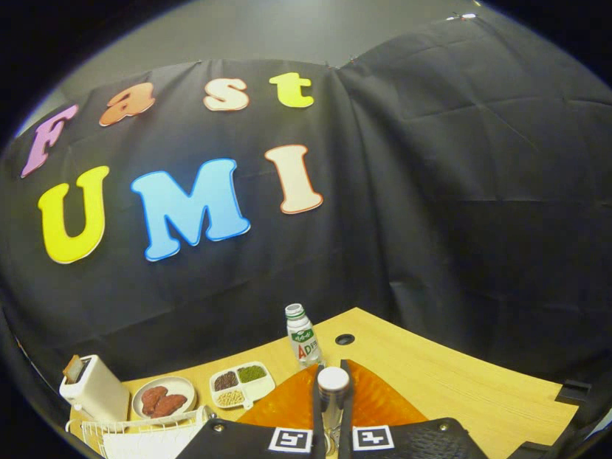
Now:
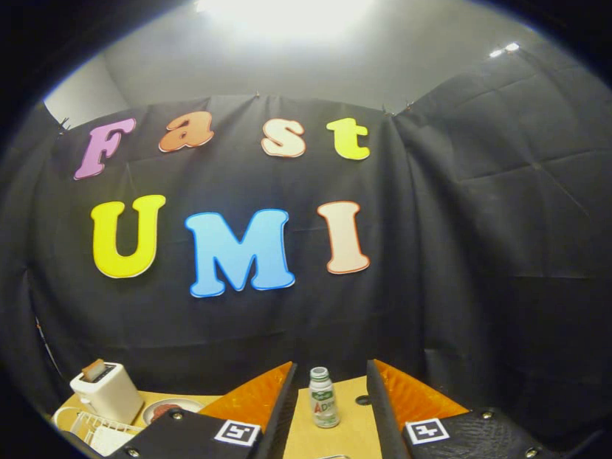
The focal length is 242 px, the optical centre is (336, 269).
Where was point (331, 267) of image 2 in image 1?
[285, 208]
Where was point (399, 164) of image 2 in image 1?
[344, 110]
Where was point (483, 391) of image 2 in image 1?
[455, 322]
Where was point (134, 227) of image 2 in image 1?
[80, 204]
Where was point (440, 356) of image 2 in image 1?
[406, 288]
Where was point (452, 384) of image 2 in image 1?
[423, 318]
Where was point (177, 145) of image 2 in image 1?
[118, 116]
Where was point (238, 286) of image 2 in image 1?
[194, 241]
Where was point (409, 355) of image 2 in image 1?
[375, 289]
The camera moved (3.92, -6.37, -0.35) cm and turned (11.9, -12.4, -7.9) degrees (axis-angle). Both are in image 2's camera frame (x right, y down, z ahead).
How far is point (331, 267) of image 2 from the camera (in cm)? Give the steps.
In image 1: (285, 208)
Lens distortion: too large to triangulate
Depth ≈ 86.4 cm
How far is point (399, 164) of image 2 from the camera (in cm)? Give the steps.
In image 1: (344, 110)
Lens distortion: too large to triangulate
Depth ≈ 96.4 cm
